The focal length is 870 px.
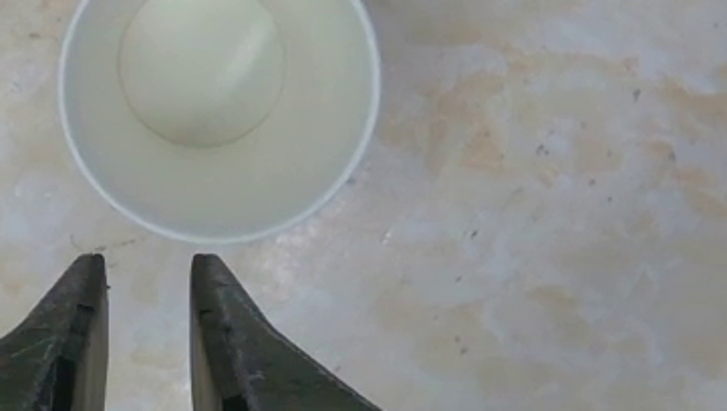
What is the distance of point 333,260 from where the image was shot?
0.347 meters

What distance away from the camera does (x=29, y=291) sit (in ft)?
1.055

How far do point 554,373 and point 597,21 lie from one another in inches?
5.54

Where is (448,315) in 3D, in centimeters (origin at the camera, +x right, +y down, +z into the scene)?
(3.1, 4.3, 36.3)

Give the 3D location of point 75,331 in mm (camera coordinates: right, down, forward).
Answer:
(-34, 15, 99)

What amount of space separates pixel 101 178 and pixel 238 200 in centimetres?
5.1

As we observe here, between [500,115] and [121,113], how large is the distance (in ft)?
0.475

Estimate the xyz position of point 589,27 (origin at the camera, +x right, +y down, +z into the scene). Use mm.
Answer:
(83, -68, 350)

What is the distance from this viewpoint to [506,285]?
36.6cm

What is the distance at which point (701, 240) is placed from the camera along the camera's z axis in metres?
0.381

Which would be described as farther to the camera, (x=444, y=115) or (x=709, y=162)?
(x=709, y=162)

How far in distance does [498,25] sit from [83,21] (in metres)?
0.171

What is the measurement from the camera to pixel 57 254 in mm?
321

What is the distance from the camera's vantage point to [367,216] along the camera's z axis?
34.7cm

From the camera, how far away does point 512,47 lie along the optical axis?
1.132 ft

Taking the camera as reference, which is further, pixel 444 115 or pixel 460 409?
pixel 460 409

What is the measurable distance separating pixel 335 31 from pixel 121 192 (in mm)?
79

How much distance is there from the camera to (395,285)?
356mm

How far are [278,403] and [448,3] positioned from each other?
0.271m

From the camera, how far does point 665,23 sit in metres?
0.357
